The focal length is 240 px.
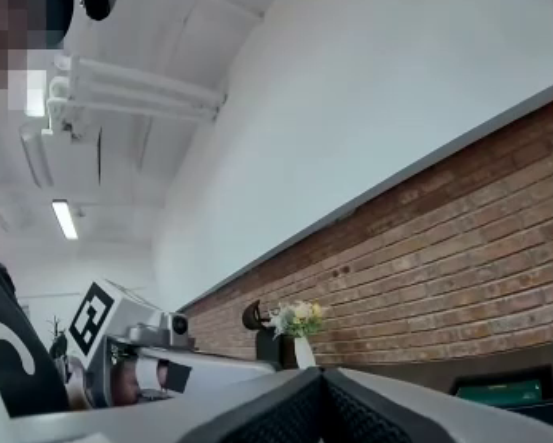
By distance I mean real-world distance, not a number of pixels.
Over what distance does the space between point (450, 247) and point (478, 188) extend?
0.216 metres

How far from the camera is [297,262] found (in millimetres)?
1306

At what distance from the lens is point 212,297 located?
2368 millimetres

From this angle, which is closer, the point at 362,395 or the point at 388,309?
the point at 362,395

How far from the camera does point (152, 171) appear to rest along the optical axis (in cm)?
303.0

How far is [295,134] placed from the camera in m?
1.139

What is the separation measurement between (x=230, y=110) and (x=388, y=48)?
1.304 m

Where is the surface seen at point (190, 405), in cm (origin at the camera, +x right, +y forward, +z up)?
(-3.1, 6.6, -5.9)

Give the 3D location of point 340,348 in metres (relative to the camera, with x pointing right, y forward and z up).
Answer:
(0.290, 1.019, -0.604)

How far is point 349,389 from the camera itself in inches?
2.96

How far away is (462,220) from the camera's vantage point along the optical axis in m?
0.633

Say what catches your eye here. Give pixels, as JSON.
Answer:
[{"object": "container", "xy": [529, 411]}]

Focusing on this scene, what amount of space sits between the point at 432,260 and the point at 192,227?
7.255ft

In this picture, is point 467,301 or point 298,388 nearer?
point 298,388

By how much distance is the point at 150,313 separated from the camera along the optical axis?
200mm

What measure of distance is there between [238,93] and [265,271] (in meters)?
1.285

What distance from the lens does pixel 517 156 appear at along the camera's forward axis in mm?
497

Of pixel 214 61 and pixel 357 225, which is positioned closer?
pixel 357 225
